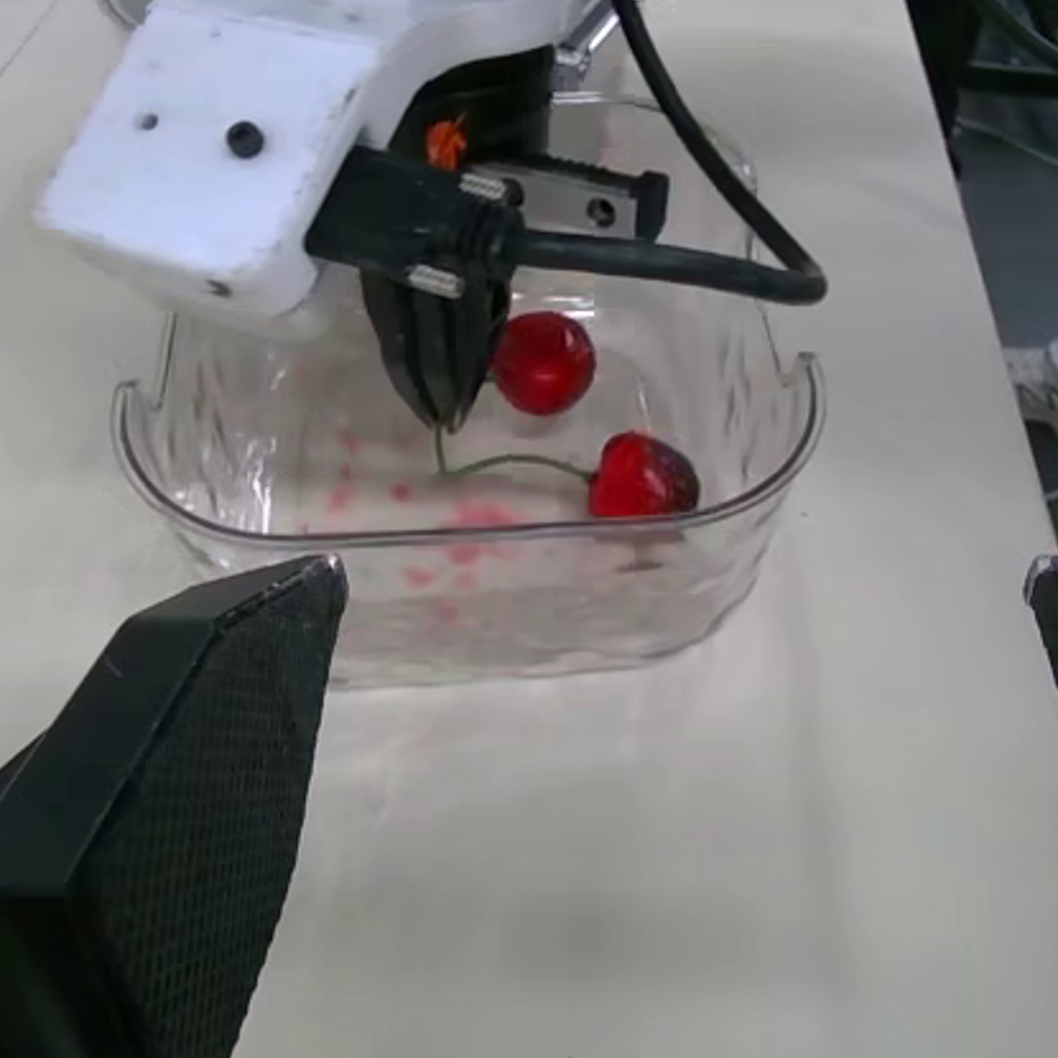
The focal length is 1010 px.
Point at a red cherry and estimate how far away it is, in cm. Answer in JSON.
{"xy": [546, 350], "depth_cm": 28.7}
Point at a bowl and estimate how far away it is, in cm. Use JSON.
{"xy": [274, 449], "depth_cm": 29.1}
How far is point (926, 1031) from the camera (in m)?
0.208
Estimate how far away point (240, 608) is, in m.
0.080
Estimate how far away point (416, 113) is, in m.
0.187
